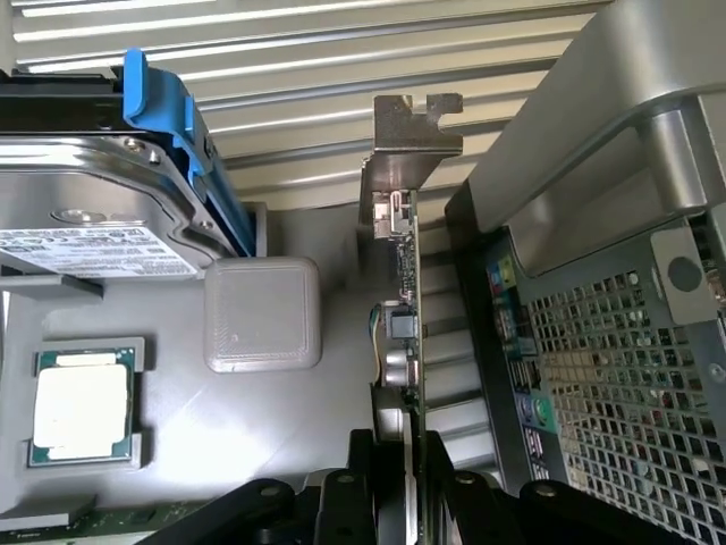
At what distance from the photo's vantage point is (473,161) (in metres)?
0.29

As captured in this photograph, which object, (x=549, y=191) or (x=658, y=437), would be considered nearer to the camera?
(x=658, y=437)

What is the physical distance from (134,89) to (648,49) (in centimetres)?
12.5

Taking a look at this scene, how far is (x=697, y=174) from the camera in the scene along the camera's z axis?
11.0cm

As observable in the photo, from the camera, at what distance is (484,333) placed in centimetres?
24.7

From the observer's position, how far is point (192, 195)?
0.465 feet

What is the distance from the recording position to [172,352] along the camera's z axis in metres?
0.24

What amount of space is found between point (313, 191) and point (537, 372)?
16.1 cm

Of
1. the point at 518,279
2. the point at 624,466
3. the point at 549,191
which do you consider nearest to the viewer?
the point at 624,466

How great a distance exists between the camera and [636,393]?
0.478 ft

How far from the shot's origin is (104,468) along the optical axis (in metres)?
0.22

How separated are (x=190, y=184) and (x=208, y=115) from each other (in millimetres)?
165

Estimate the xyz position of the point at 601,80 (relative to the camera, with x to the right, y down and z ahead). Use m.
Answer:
(0.065, -0.054, 0.121)

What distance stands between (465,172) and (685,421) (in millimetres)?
192

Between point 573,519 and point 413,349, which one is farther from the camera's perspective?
point 413,349

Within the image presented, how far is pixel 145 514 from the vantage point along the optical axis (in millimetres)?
213

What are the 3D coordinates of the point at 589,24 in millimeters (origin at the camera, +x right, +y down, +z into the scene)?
(62, -70, 121)

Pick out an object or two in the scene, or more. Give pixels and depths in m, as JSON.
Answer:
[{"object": "slatted table", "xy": [340, 57], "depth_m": 0.291}, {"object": "grey tray", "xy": [285, 455], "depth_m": 0.235}, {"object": "hard drive", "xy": [92, 226], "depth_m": 0.149}, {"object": "processor chip", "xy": [82, 405], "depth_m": 0.217}, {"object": "blue bracket", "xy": [170, 124], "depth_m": 0.108}]
